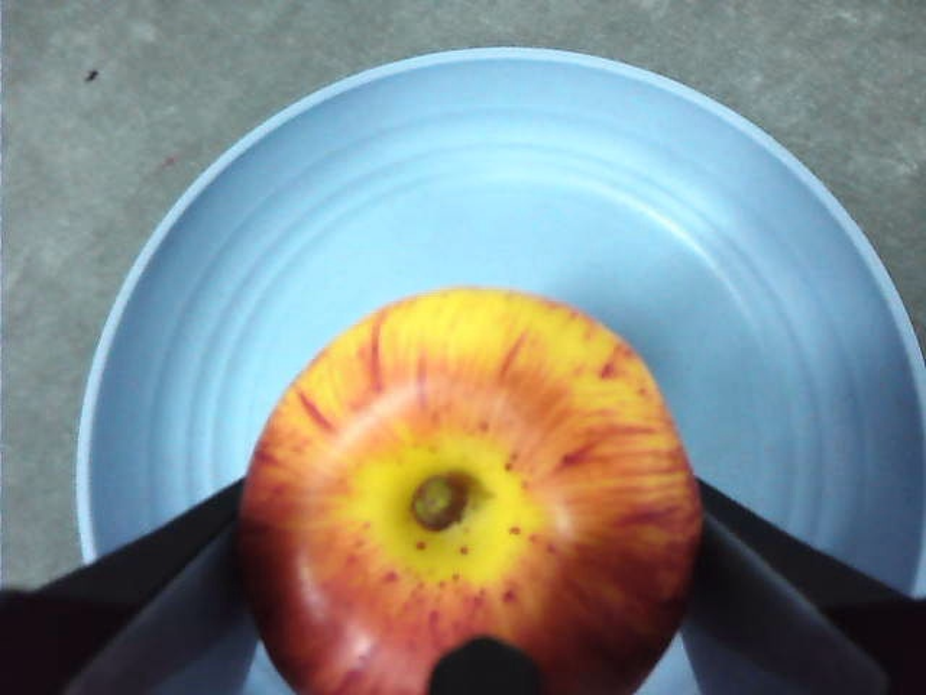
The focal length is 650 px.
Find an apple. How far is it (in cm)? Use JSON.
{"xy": [470, 471], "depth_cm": 8.4}
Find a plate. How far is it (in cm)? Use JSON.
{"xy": [576, 180], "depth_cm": 19.4}
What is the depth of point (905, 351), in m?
0.156
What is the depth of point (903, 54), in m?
0.197
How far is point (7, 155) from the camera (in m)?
0.208
